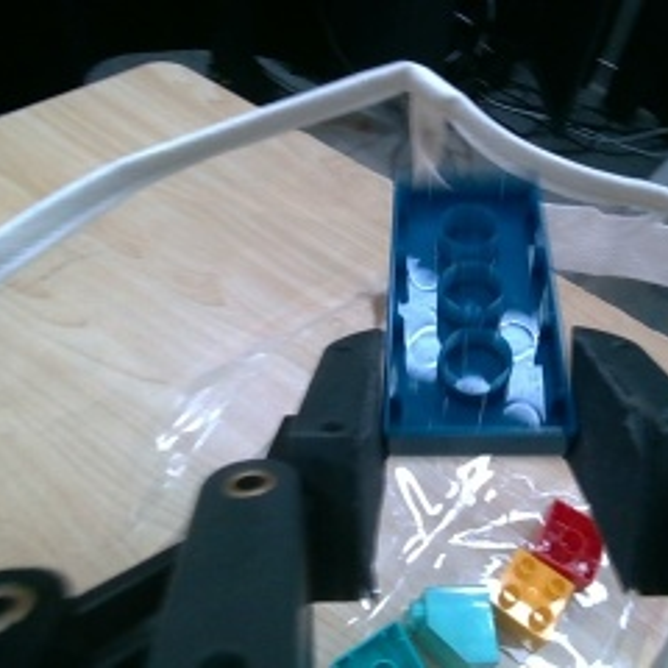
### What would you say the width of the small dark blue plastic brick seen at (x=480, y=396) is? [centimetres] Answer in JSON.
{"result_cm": 2.9}

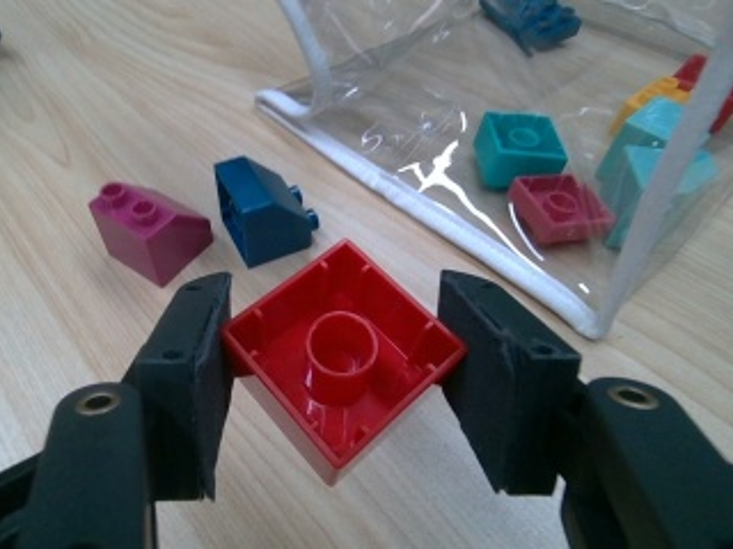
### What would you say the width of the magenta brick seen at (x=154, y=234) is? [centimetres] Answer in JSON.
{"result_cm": 4.3}

